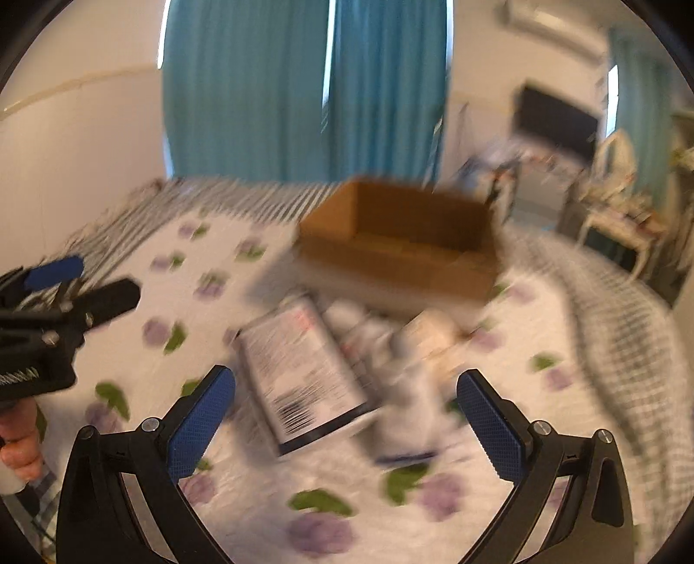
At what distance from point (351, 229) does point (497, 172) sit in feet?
4.923

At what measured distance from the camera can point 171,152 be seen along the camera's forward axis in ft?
2.581

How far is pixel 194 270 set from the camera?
394mm

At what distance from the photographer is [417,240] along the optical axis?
423mm

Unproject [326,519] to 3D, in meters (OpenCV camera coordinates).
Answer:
(-0.015, 0.173, 0.149)

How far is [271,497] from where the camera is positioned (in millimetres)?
164

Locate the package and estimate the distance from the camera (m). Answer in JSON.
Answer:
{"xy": [299, 373], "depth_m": 0.195}

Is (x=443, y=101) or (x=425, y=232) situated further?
(x=443, y=101)

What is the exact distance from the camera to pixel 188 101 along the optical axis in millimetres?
739

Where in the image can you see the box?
(399,243)

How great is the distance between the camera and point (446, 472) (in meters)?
0.176

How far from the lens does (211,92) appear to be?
82.5 cm

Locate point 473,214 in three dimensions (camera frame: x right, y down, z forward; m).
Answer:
(0.192, -0.116, 0.361)

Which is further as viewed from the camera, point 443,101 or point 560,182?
point 443,101

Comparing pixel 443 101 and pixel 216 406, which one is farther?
pixel 443 101

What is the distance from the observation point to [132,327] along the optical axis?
28.3cm

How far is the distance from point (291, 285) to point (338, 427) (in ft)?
0.780

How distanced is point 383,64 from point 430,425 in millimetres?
2329

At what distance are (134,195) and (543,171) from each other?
211.3 centimetres
